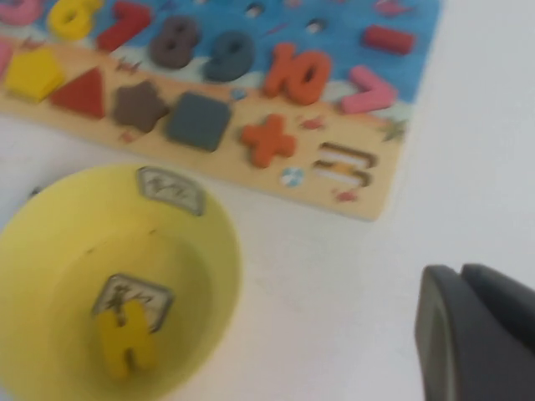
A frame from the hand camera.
true length of the handwritten label @ 164,185 - 37 millimetres
